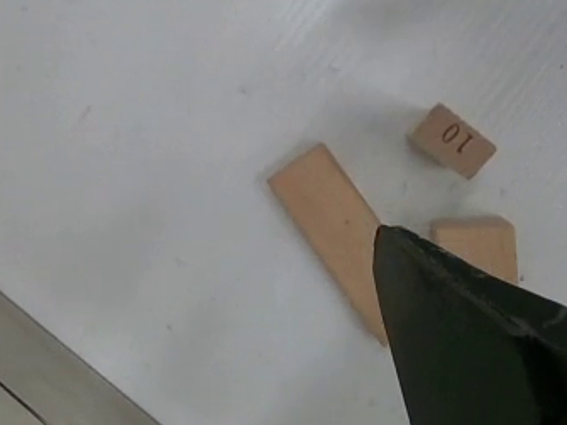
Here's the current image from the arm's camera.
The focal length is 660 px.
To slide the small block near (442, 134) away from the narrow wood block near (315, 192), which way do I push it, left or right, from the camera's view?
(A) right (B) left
(A)
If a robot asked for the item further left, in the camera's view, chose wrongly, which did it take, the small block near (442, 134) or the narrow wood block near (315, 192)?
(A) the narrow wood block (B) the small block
(B)
